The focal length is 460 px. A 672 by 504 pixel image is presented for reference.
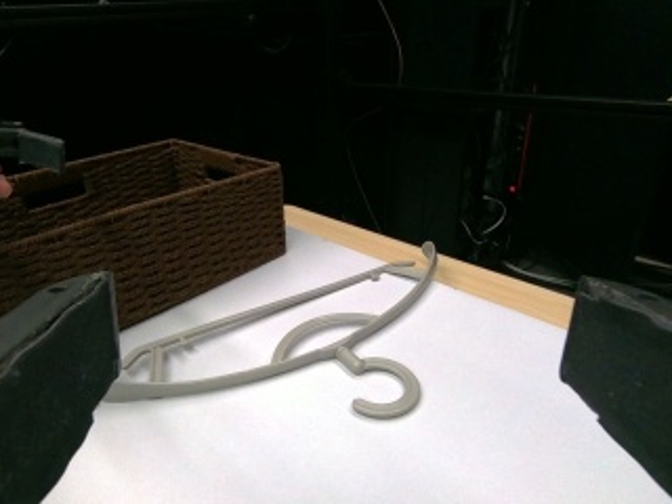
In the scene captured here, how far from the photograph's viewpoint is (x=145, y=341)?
0.439 meters

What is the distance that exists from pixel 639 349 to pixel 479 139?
1.771 metres

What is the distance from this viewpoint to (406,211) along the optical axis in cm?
174.4

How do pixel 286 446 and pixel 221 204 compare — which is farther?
pixel 221 204

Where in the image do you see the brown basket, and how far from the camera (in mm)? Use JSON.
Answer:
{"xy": [133, 223], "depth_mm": 425}

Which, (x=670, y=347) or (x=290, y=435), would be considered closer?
(x=670, y=347)

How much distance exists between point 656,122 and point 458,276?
2.164ft

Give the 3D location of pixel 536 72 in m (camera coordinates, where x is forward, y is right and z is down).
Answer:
(1.578, 0.661, -0.597)

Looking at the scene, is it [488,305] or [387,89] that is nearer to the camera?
[488,305]

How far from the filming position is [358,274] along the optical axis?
55.3 cm

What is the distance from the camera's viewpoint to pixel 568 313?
1.641 ft

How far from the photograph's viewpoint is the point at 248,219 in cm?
53.7

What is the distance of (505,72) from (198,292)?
1.497 meters

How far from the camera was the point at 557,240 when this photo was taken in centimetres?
170.6

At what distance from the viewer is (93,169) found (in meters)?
0.612

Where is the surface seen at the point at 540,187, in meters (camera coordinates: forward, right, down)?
(1.707, 0.728, -0.230)

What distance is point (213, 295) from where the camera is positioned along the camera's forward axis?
1.684 ft

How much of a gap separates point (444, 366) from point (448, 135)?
4.140ft

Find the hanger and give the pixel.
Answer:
[290, 347]
